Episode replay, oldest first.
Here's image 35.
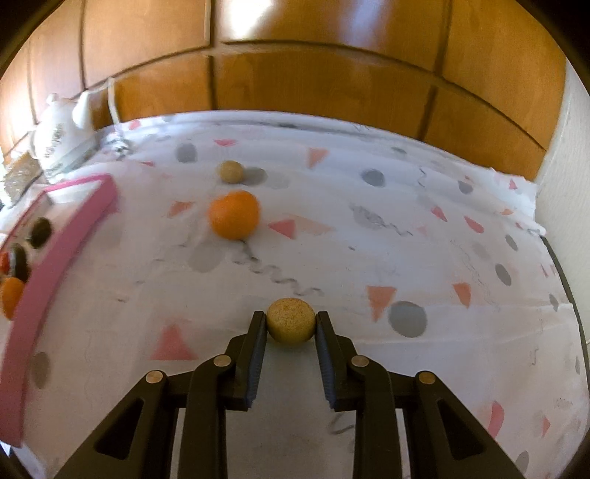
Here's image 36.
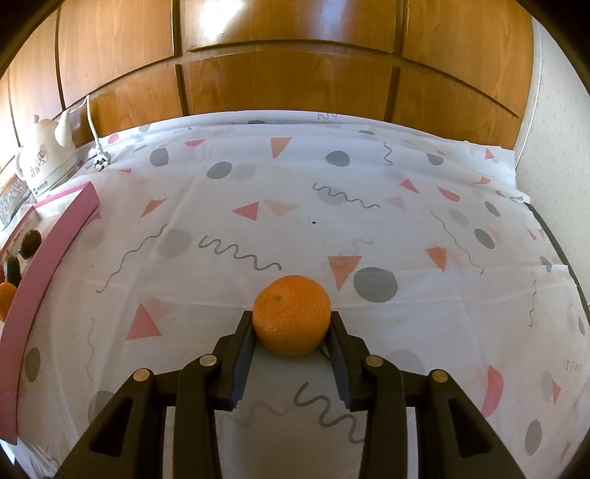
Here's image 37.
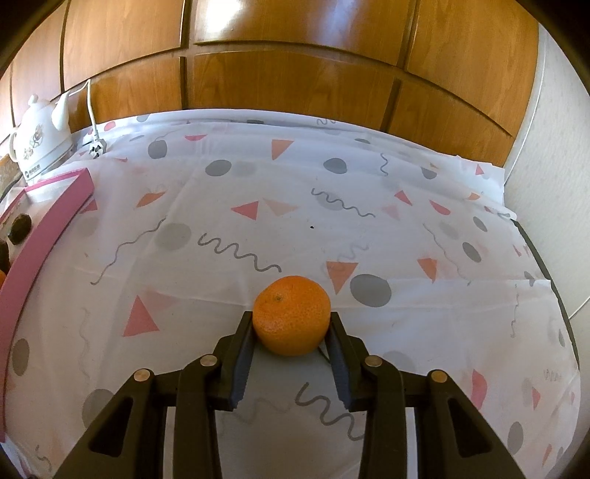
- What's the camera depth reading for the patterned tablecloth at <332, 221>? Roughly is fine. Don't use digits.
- eight inches
